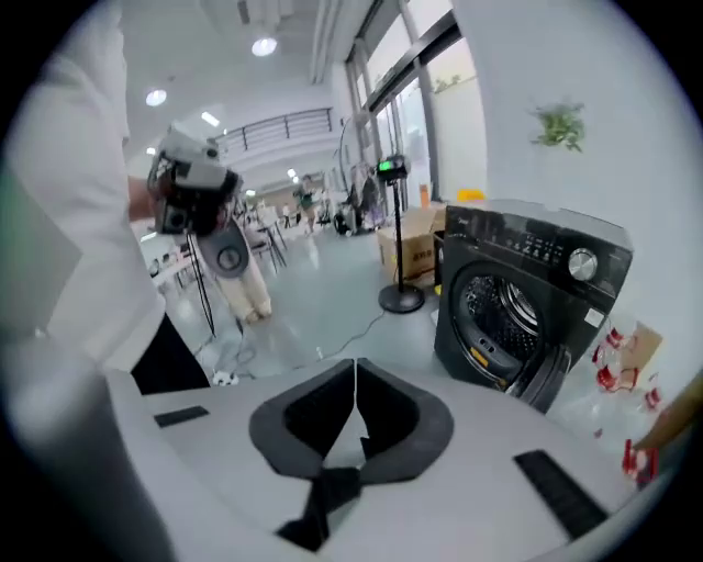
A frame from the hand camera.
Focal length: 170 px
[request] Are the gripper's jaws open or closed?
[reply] Closed, or nearly so
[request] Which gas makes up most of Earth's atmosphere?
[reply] Nitrogen makes up most of Earth's atmosphere.
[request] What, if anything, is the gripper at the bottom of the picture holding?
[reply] Nothing
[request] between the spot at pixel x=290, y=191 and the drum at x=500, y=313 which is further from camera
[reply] spot at pixel x=290, y=191
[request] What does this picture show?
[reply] A fisheye view of a bright indoor space with a dark front-loading washing machine with its door open, a pole on a round base, cardboard boxes, a person in a white top at the left, and a gripper at the bottom.
